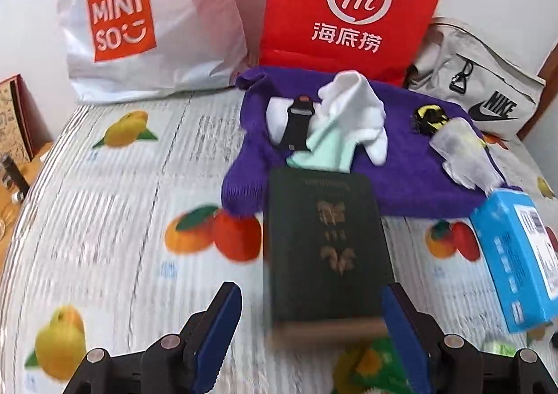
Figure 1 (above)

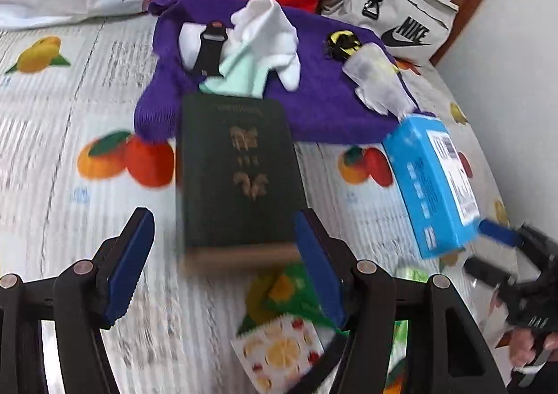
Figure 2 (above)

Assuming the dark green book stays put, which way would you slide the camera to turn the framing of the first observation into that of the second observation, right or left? right
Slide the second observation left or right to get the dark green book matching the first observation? right
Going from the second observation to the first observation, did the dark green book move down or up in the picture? down
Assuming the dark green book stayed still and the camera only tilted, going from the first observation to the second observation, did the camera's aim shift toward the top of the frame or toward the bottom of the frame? toward the bottom of the frame
